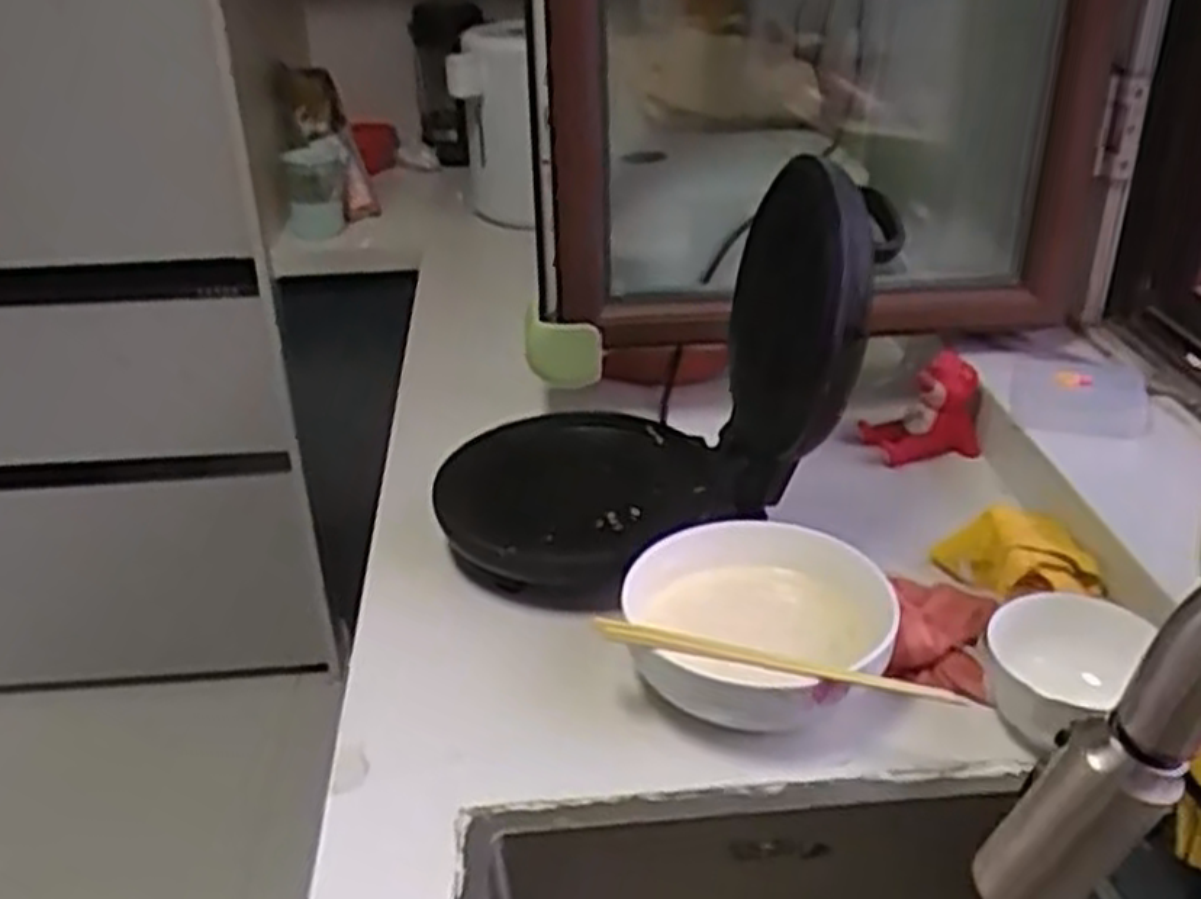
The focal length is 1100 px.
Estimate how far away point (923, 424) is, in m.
1.111
